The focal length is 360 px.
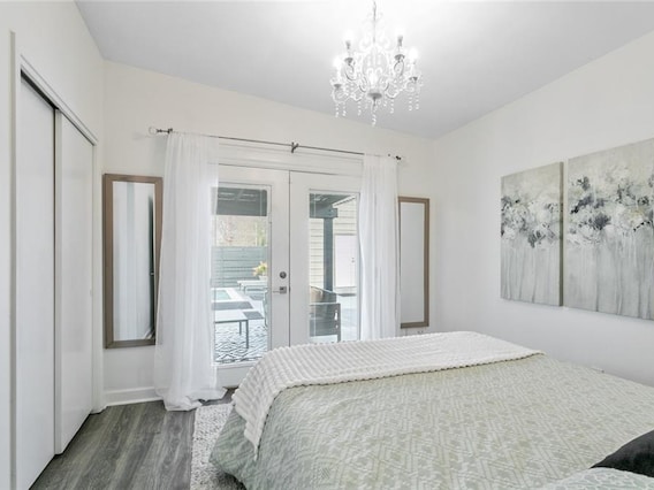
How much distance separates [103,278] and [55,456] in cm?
128

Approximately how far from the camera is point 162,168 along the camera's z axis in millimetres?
3228

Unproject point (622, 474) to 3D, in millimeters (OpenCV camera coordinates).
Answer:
(635, 493, 778)

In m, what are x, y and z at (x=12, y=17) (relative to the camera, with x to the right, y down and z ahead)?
(-1.34, -0.97, 1.56)

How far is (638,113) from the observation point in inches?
86.3

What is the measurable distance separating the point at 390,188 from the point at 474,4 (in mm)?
1942

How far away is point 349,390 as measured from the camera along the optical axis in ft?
4.96

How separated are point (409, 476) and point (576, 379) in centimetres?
117

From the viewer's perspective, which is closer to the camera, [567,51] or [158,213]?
[567,51]

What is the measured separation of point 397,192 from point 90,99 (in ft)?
9.51

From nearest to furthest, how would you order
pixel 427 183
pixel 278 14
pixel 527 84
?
pixel 278 14 < pixel 527 84 < pixel 427 183

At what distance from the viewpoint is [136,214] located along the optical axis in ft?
10.4

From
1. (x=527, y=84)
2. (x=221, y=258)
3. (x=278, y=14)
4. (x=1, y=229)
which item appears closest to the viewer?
(x=1, y=229)

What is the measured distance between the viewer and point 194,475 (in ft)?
6.67

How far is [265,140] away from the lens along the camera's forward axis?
11.5 ft

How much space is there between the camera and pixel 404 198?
13.3 feet

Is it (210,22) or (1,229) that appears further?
(210,22)

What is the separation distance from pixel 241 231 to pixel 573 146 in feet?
9.12

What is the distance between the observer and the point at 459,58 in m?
2.58

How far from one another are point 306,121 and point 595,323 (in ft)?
9.70

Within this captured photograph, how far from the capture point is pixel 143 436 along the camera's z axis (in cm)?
251

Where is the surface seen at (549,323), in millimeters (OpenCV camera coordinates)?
(1711, 605, 2784)
